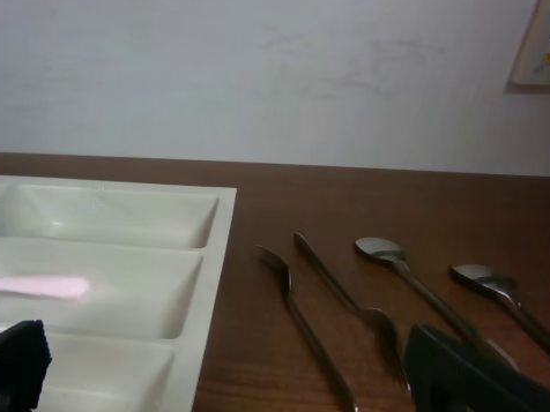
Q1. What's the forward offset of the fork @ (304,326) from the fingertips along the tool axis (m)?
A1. Roughly 0.174 m.

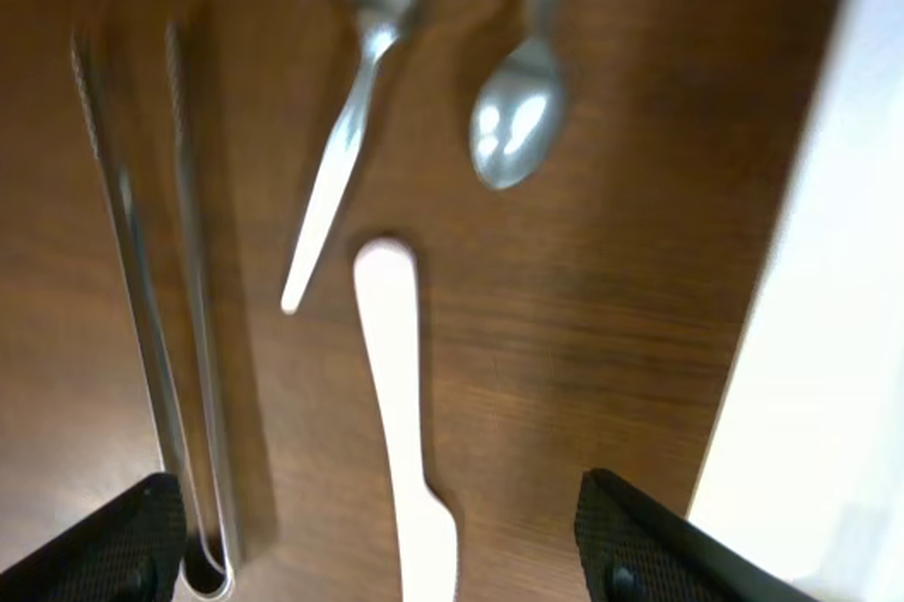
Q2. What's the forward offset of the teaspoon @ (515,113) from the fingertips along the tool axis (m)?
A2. Roughly 0.124 m.

